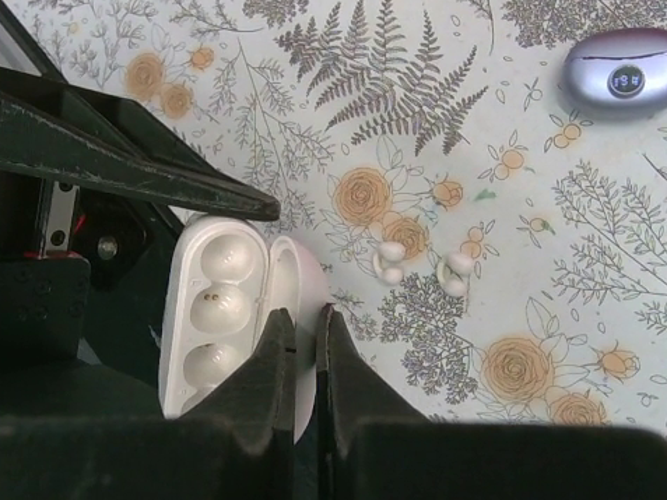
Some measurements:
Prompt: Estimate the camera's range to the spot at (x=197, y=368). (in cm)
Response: 15.4

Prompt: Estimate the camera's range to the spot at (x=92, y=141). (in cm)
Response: 13.9

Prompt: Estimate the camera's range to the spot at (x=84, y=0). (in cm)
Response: 47.1

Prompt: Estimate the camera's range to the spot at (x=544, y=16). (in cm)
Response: 33.9

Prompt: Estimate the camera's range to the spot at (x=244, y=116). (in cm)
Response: 40.9

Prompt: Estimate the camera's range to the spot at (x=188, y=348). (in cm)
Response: 14.9

